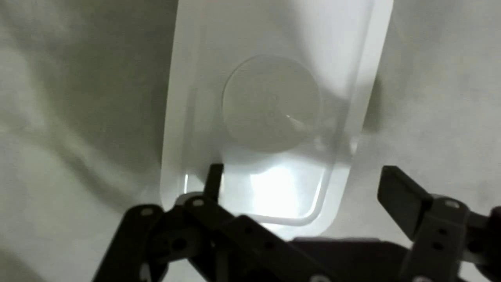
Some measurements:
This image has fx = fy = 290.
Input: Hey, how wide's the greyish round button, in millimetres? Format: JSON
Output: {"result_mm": 63}
